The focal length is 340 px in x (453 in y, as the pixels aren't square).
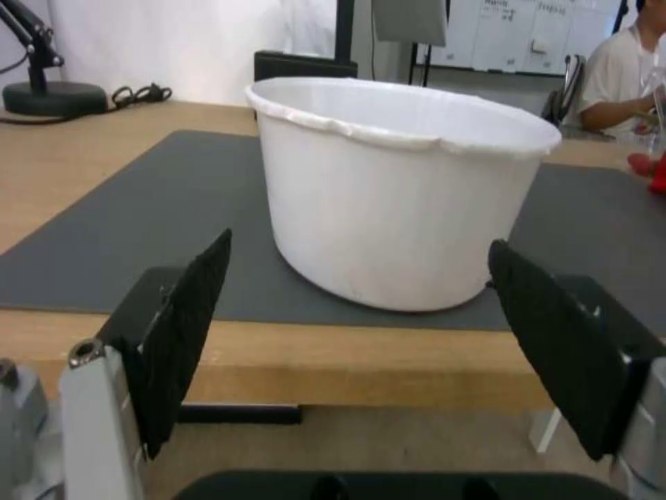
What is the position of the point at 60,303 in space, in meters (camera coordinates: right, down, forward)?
(-0.170, 0.025, 0.207)

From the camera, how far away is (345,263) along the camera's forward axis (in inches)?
8.37

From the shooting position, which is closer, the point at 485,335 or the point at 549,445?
the point at 485,335

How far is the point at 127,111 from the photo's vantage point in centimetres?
62.8

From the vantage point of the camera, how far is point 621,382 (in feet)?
0.239

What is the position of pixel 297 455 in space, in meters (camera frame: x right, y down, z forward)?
(-0.110, 0.484, 1.047)

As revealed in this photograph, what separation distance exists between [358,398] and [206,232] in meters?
0.171

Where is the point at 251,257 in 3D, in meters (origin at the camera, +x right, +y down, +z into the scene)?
(-0.065, 0.005, 0.268)

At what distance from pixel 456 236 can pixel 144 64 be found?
0.783 meters

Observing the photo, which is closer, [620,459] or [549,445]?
[620,459]

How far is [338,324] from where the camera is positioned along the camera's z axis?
218mm

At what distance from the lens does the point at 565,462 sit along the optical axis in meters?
1.122

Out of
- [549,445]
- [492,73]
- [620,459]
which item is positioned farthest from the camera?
[492,73]

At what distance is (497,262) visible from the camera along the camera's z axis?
0.119 metres

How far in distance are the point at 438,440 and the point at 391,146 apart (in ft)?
3.733

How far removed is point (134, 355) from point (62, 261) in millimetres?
223

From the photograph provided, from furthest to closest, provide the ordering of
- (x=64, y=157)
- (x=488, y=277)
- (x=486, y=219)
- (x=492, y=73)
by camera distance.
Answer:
(x=492, y=73) > (x=64, y=157) > (x=488, y=277) > (x=486, y=219)

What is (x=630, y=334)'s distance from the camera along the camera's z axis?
77 millimetres

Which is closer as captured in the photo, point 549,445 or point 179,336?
point 179,336

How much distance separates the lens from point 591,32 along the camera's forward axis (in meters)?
2.751

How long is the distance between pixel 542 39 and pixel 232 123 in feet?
9.932

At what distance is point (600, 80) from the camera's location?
1780 mm

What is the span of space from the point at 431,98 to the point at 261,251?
0.213 meters
